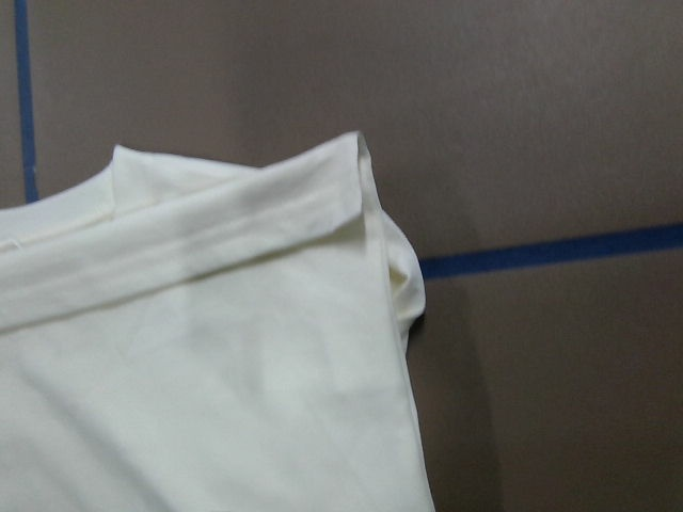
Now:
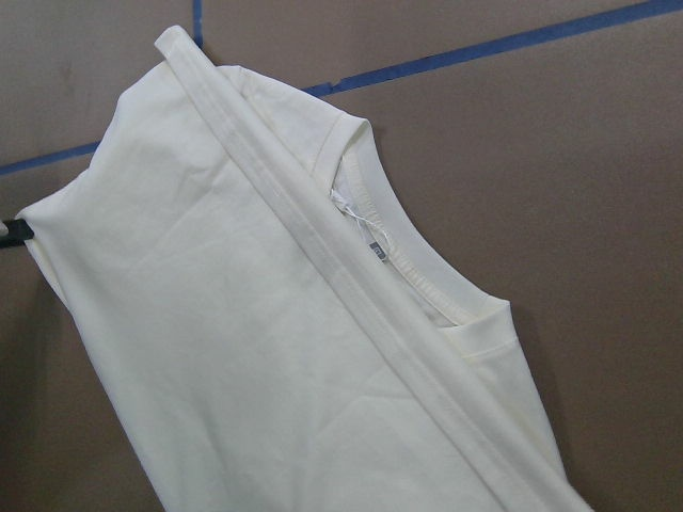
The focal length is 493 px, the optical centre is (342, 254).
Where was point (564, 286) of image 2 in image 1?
out of view
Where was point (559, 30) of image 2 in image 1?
[580, 249]
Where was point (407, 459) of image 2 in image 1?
out of view
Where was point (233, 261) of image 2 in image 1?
out of view
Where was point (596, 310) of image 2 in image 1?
out of view
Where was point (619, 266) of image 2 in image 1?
out of view
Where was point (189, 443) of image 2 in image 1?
out of view
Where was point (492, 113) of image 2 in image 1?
[485, 368]
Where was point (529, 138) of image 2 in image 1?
[546, 414]
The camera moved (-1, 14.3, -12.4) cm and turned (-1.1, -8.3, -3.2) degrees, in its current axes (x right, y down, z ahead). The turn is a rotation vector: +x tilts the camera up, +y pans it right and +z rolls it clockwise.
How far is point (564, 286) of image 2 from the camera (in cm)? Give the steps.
In image 1: out of view, so can't triangulate
Estimated depth ≈ 30.3 cm
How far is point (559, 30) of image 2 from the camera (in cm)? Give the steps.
In image 1: (580, 249)
Lens distortion: small
With the camera's turn undone = (580, 249) rotated by (1.1, 8.3, 3.2) degrees = (676, 255)
Shift in y = 255 - 30 = 225 px
Pixels from centre = 255 - 254 = 1 px
Depth = (focal length * move down - pixels from centre * move ahead) / shift = (493 * 14.3 - 1 * (-12.4)) / 225 = (7049.9 - (-12.4)) / 225 = 7062.3 / 225 = 31.4 cm
